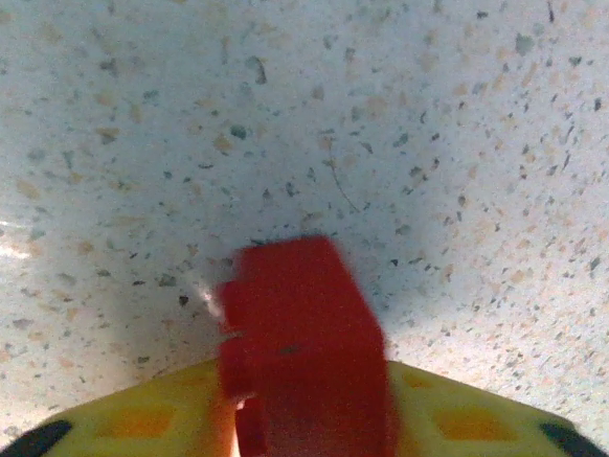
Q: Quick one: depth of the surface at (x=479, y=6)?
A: Somewhere near 7.4 cm.
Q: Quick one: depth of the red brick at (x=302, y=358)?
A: Somewhere near 5.3 cm.
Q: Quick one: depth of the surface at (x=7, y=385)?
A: Somewhere near 7.7 cm.
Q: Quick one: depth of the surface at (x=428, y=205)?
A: Somewhere near 9.0 cm.
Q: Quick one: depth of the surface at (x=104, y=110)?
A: Somewhere near 6.2 cm.
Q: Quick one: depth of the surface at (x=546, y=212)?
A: Somewhere near 10.2 cm.
